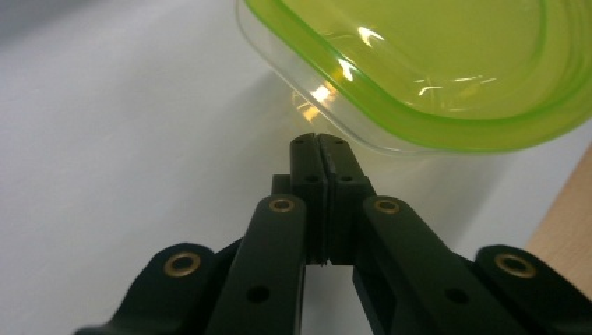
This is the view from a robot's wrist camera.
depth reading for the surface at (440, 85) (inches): 5.7
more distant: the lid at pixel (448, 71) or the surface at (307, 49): lid at pixel (448, 71)
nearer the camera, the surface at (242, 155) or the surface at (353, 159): surface at (353, 159)
